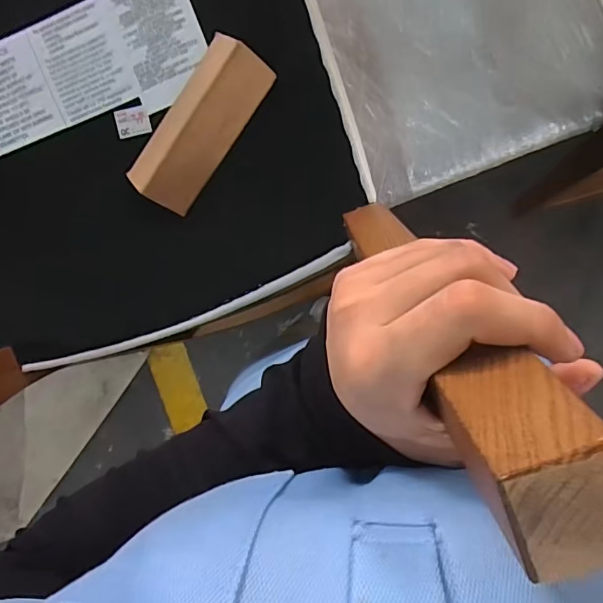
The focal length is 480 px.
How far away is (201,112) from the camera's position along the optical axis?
1.388ft

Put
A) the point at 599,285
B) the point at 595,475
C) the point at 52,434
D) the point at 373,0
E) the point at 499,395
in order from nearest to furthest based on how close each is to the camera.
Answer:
the point at 595,475, the point at 499,395, the point at 373,0, the point at 599,285, the point at 52,434

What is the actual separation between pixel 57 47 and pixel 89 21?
39 millimetres

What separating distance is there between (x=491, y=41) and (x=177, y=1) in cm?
33.6

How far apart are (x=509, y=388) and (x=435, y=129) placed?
476 millimetres

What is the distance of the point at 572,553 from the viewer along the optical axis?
0.110 m

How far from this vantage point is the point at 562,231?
48.29 inches

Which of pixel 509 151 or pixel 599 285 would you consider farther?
pixel 599 285

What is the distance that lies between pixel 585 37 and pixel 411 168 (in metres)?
0.224

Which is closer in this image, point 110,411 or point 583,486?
point 583,486

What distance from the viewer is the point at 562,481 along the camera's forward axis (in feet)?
0.353

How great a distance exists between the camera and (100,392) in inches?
55.53

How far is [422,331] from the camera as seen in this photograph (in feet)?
0.498

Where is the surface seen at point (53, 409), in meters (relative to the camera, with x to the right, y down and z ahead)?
(-0.721, 0.316, 1.407)

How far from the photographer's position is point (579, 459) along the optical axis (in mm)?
107

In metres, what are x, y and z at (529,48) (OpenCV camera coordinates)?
(0.250, -0.278, 0.531)

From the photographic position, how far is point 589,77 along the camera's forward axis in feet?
1.743

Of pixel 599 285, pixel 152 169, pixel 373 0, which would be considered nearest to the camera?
pixel 152 169

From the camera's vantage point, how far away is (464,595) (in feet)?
0.440

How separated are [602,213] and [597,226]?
1.38 inches

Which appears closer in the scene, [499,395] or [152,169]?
[499,395]

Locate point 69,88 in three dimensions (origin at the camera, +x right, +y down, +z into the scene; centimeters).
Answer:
(-22.2, -20.3, 46.2)
